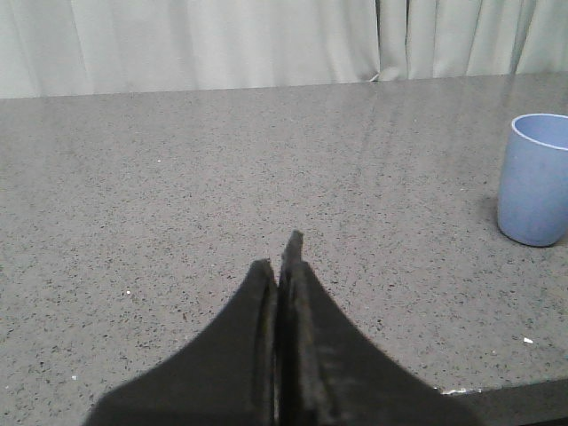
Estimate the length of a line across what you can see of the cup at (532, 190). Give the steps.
Physical span ~ 12.1 cm
Endpoints: (532, 114), (532, 245)
Span in pixels = 245 - 114 = 131 px
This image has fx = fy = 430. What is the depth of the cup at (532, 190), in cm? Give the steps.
Distance = focal length * physical span / span in pixels = 430 * 12.1 / 131 = 39.7 cm
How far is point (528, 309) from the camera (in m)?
0.34
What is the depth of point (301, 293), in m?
0.10
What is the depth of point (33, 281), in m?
0.37
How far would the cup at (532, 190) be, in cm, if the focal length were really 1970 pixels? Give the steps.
Distance = focal length * physical span / span in pixels = 1970 * 12.1 / 131 = 182.0 cm
